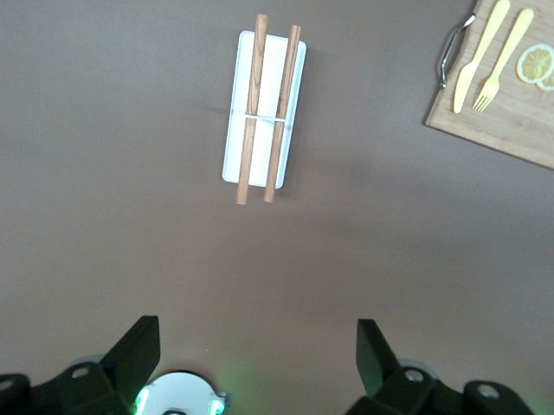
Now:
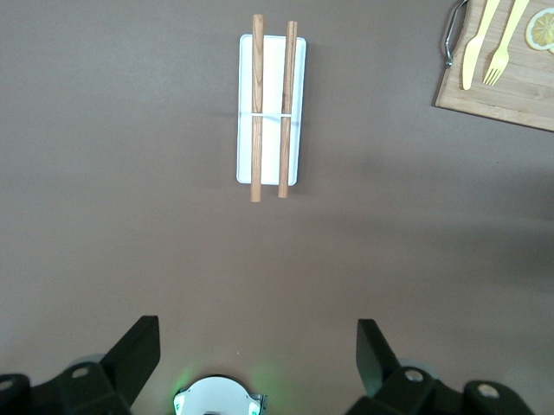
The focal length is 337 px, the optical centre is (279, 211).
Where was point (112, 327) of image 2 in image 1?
[77, 315]
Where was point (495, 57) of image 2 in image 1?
[486, 85]
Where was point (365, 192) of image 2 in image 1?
[349, 202]
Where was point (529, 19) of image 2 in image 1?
[521, 52]
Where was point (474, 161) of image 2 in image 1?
[456, 182]
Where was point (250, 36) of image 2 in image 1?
[251, 34]
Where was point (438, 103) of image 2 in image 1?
[428, 122]
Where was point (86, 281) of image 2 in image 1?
[54, 266]
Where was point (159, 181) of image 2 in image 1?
[142, 170]
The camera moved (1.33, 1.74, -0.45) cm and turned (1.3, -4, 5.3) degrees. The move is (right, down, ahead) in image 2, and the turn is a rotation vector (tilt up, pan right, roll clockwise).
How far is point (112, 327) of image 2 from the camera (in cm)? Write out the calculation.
In image 1: (77, 315)
Lens distortion: small
Corrected for the turn = (77, 315) rotated by (-1.3, 4, -5.3) degrees = (117, 336)
Shift in y = 336 - 327 = 9 px, too small to triangulate
Estimated depth ≈ 68.5 cm
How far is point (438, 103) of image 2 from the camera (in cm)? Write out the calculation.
In image 1: (428, 122)
Lens distortion: small
Corrected for the turn = (428, 122) rotated by (-1.3, 4, -5.3) degrees = (447, 112)
Shift in x = 447 - 438 = 9 px, too small to triangulate
Estimated depth ≈ 56.1 cm
